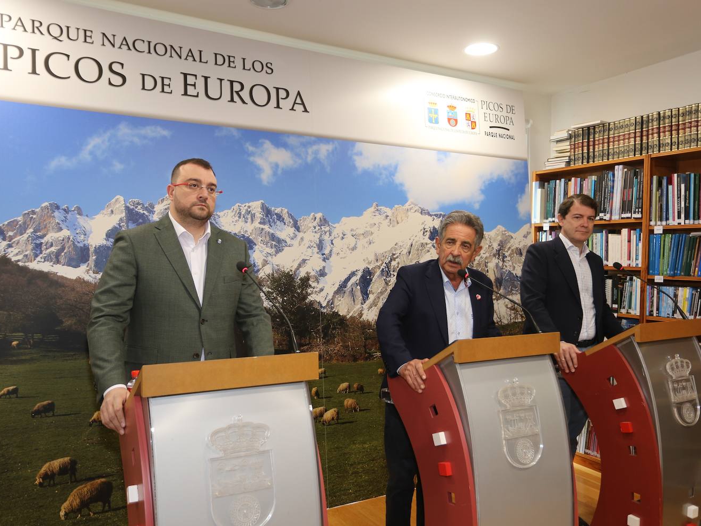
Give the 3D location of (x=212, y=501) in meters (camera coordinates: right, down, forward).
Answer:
(-0.36, 0.62, 1.47)

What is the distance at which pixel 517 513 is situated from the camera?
193 centimetres

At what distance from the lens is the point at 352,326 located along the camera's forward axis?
3.93 metres

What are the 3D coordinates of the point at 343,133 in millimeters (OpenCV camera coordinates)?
(-48, -893, 3879)

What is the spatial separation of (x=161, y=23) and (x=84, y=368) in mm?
2006

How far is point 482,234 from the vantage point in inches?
106

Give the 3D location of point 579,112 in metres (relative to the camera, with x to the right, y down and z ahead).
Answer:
(2.05, -1.34, 5.02)

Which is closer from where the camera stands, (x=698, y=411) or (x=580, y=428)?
(x=698, y=411)

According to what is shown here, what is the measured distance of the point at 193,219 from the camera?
2.53 m

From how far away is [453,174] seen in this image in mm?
4435

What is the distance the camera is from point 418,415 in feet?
7.13

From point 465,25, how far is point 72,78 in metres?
2.39

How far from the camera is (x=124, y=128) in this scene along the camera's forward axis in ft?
10.4

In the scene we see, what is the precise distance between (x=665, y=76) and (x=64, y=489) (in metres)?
4.97

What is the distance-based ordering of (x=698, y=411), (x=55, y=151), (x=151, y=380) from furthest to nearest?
1. (x=55, y=151)
2. (x=698, y=411)
3. (x=151, y=380)

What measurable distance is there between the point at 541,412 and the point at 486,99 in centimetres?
321

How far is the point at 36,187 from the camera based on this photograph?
2.95 m

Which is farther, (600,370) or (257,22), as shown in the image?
(257,22)

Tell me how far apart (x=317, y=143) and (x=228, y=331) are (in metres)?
1.75

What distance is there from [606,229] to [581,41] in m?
1.51

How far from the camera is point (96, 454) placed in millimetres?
3049

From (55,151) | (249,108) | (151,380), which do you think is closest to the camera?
(151,380)
